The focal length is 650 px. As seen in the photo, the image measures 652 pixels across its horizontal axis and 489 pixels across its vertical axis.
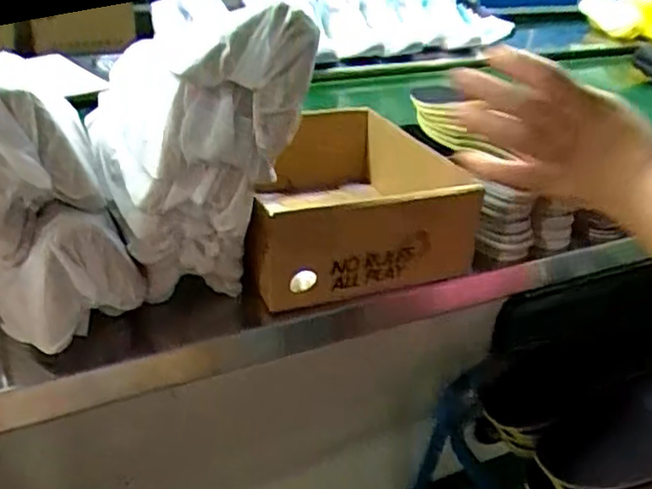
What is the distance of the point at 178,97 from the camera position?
0.418 meters

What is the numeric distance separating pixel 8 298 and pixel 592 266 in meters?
0.584

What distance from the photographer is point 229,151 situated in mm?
440

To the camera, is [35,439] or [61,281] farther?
[35,439]

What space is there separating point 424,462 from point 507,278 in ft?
1.574

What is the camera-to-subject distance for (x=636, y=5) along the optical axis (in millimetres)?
1691

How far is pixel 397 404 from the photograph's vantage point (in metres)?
0.900

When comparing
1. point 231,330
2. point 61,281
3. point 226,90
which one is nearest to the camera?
point 226,90

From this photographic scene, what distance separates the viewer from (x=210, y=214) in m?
0.476

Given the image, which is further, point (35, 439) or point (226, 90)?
point (35, 439)

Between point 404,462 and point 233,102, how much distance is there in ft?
2.405

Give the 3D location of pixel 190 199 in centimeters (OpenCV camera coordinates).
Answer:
(-9.7, -3.2, 46.5)

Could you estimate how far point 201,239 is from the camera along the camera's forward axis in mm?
513

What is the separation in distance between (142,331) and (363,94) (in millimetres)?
838

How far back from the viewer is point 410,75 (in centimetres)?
126.3

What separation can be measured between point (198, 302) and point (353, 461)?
0.455 metres

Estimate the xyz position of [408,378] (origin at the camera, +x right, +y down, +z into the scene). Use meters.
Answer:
(0.111, 0.180, 0.866)

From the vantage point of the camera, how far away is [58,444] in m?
0.704

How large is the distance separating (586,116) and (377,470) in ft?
2.343

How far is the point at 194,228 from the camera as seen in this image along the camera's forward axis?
19.69 inches

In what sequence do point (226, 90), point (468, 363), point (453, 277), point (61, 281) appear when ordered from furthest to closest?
1. point (468, 363)
2. point (453, 277)
3. point (61, 281)
4. point (226, 90)

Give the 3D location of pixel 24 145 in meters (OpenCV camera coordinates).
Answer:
(-0.195, -0.064, 0.424)
